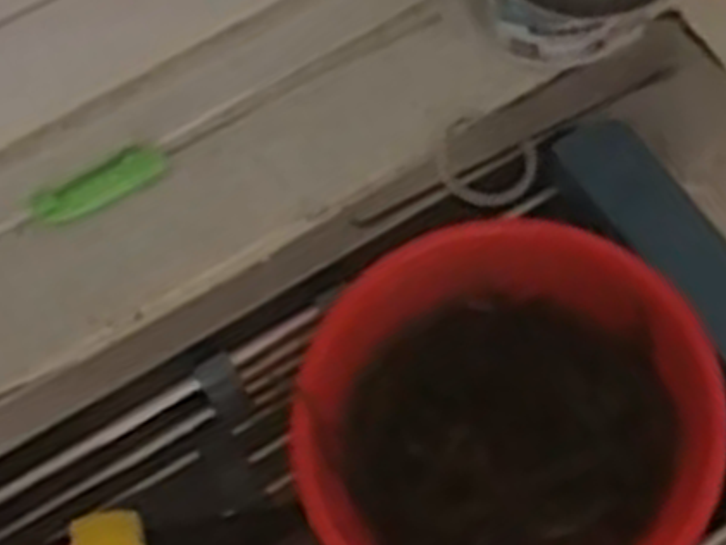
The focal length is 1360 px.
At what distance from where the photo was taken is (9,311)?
62.0cm

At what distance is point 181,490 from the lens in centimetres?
65.6

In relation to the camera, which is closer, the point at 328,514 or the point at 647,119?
the point at 328,514

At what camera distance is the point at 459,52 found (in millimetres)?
666

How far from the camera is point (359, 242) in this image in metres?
0.625

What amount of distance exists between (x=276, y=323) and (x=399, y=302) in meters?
0.055

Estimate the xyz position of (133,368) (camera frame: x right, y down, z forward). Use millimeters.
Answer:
(-99, 42, 608)

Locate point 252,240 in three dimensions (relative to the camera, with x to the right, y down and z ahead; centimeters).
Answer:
(-5.0, -1.5, 62.8)

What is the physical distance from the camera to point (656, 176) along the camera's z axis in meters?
0.620

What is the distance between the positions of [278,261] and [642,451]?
0.185 m

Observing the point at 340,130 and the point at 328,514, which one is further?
the point at 340,130

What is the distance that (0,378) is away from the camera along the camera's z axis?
0.606 meters

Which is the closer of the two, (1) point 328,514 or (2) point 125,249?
(1) point 328,514

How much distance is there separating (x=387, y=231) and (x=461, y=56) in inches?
4.09

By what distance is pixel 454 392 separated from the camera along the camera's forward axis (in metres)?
0.612

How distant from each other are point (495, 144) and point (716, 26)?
131 mm

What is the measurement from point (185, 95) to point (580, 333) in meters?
0.213

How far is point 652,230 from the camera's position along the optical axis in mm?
614

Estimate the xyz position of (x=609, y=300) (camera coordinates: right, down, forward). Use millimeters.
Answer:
(113, 13, 613)

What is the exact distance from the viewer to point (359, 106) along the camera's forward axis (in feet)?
2.144

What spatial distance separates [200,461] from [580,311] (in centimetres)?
19.4
